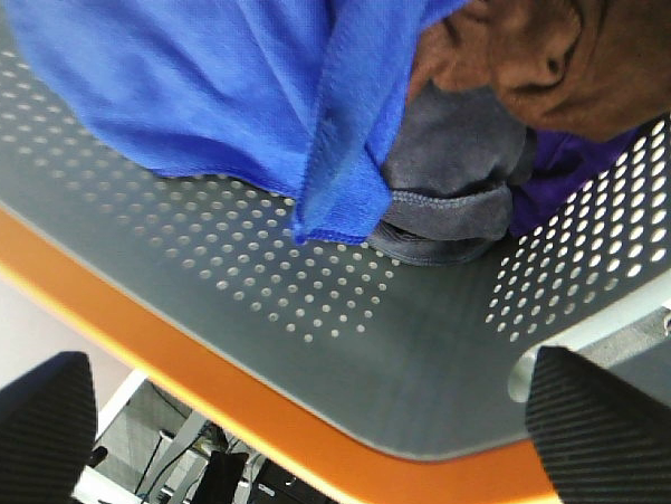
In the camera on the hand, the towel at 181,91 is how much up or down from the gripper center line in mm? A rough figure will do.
up: 45

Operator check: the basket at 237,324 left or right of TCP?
left

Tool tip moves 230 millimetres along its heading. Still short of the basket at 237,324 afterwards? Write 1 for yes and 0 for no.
0

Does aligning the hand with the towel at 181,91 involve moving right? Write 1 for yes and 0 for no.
0

